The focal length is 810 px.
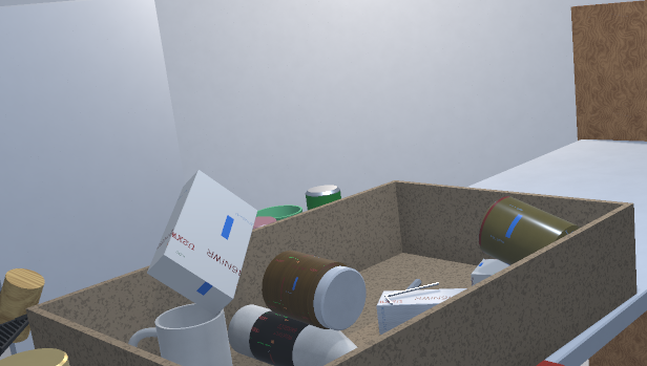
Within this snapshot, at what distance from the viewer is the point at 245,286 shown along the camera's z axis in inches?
42.65

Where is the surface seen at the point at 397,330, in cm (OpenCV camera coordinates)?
(6.4, 12.9, 70.3)

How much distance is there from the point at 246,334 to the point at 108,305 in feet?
0.530

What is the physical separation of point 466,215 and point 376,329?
264 mm

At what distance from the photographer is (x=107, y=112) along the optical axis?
238.1 cm

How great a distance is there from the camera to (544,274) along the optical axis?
2.824ft

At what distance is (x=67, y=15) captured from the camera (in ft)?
7.473

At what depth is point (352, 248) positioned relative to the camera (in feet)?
3.994

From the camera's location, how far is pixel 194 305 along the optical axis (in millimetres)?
948

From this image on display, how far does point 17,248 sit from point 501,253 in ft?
5.242

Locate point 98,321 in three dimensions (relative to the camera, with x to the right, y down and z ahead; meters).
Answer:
(-0.256, 0.158, 0.941)

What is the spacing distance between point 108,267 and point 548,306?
1.777 meters

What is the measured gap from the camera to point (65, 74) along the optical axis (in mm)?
2284

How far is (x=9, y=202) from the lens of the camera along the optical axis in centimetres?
219.8
